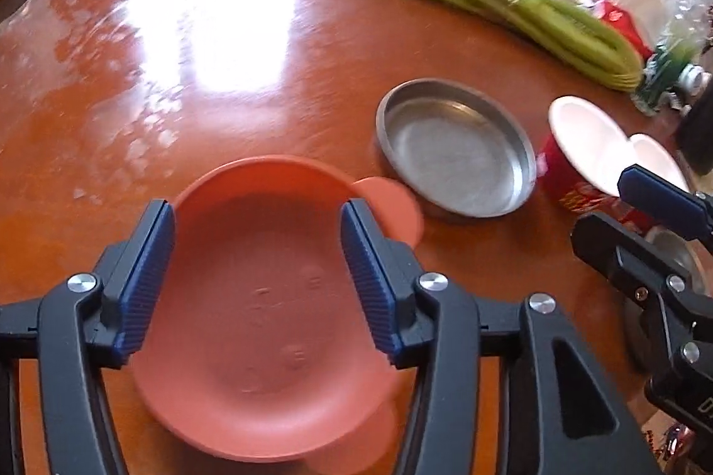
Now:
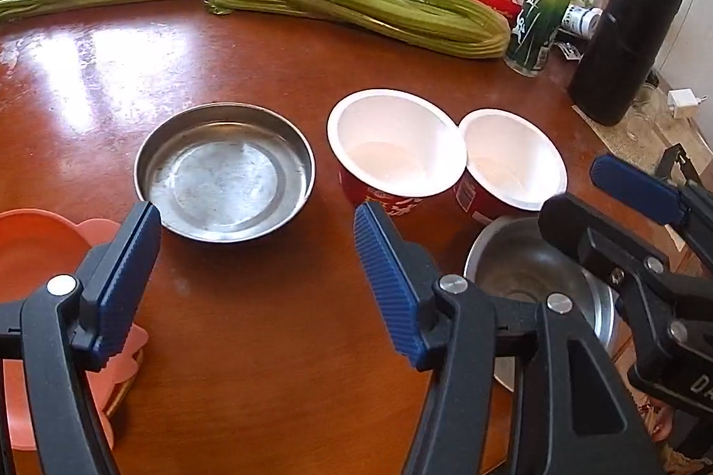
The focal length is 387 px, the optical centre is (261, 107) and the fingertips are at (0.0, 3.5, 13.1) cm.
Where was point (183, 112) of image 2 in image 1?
[410, 83]
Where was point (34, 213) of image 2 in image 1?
[306, 165]
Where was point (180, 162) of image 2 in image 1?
[407, 130]
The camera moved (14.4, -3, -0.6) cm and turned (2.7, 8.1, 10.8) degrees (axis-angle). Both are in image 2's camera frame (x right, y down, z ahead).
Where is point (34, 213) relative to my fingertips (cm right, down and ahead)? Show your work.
Match in image 1: (306, 165)
Lens distortion: too large to triangulate
Depth by eye ≈ 21.1 cm
Right of the camera ≈ -14.6 cm
Down from the camera ≈ 6.8 cm
From the fingertips = (right, down, depth) - fingertips = (-14.6, 6.8, 21.1) - (0.0, 3.5, 13.1) = (-14.6, 3.3, 8.0) cm
Would the fingertips close on that exact spot? no
